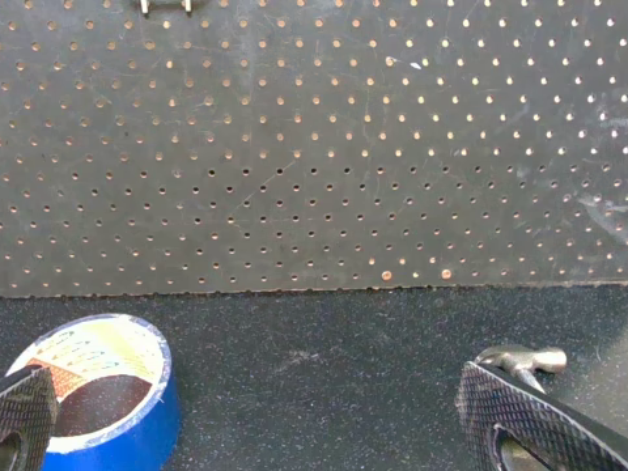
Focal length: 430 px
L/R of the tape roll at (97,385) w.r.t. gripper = left
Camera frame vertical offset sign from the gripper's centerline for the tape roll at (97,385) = down
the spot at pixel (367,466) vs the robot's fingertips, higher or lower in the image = lower
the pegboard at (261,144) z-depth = 0.32 m
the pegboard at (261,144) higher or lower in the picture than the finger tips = higher
